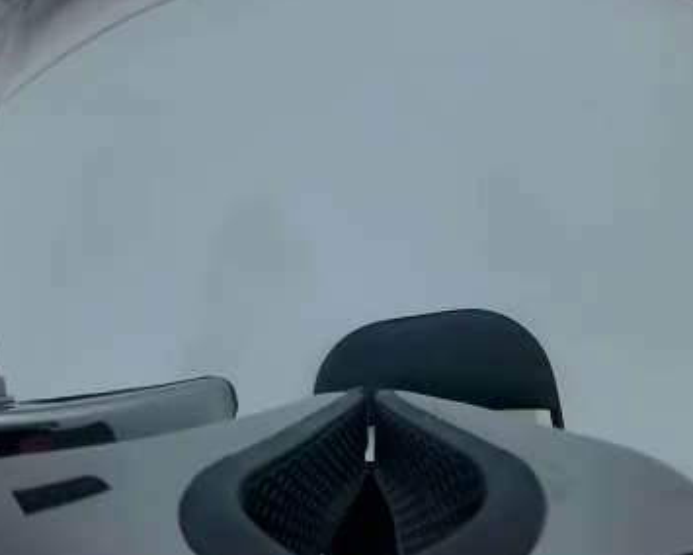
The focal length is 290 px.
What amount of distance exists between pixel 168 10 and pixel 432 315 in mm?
1197

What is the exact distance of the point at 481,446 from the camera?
0.214 ft

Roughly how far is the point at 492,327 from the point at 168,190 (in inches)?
29.95

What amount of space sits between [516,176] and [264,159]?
54.3 cm

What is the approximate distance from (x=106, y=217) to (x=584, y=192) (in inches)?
45.22

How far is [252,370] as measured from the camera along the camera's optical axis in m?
0.592

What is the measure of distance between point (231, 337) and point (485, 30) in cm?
96.0

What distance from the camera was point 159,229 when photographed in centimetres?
62.0

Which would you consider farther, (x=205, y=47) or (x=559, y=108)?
(x=205, y=47)

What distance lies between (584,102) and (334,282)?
74.3 cm

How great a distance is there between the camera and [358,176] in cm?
57.6

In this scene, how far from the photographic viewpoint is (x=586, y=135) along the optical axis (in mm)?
512

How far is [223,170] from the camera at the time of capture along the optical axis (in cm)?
60.9

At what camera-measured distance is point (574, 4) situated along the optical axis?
1.700ft

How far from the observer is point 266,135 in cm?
60.2

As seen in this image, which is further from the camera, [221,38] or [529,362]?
[221,38]

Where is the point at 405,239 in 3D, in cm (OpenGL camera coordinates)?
(11.4, 7.3, -56.0)

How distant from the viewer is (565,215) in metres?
0.516

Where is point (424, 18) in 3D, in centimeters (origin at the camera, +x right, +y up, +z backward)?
(19.5, 66.2, -57.2)

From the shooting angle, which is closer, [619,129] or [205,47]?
[619,129]

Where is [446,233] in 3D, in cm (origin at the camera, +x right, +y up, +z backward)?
(19.5, 8.4, -55.0)
